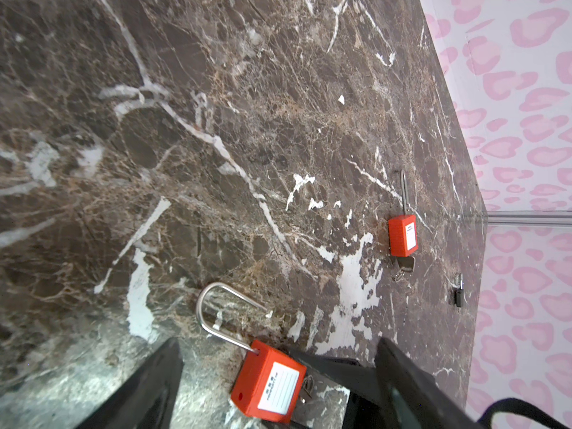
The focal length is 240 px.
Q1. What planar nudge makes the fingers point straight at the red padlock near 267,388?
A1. 0.4 centimeters to the left, 8.3 centimeters down.

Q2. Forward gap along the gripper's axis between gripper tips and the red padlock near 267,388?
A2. 3.4 centimeters.

